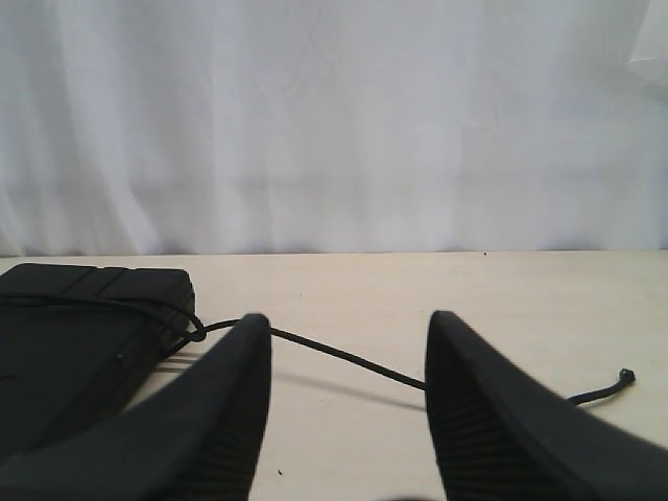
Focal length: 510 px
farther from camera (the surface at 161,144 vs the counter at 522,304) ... The surface at 161,144.
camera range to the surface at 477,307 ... 0.594 m.
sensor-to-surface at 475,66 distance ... 0.621 m.
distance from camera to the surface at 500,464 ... 0.072 m.
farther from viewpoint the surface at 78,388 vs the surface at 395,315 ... The surface at 395,315.
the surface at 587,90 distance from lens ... 0.622 m.
